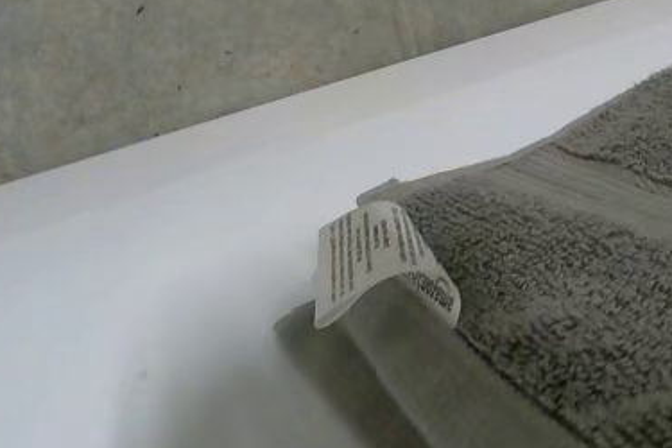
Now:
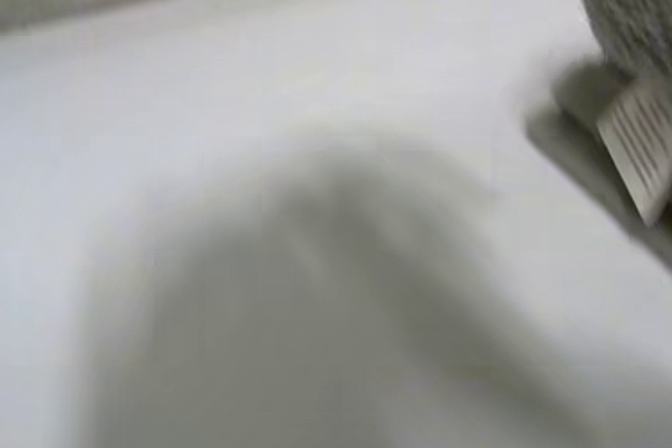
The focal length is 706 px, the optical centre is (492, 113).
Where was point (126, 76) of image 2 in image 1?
[270, 183]
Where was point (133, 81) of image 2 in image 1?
[279, 188]
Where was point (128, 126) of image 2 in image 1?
[286, 237]
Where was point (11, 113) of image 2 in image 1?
[168, 226]
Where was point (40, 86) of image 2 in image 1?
[189, 197]
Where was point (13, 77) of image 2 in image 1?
[159, 188]
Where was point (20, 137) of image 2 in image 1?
[182, 251]
